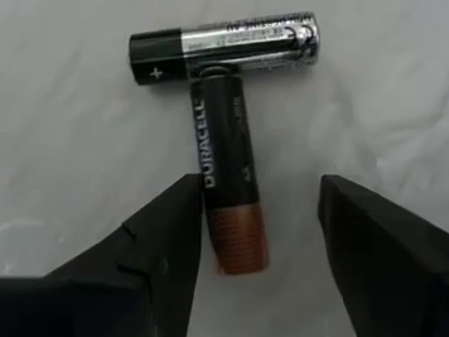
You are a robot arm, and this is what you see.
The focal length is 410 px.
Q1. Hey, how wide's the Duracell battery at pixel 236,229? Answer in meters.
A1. 0.013 m

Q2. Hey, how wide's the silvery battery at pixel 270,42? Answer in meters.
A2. 0.012 m

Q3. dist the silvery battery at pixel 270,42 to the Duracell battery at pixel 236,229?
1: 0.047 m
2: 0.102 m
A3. 1

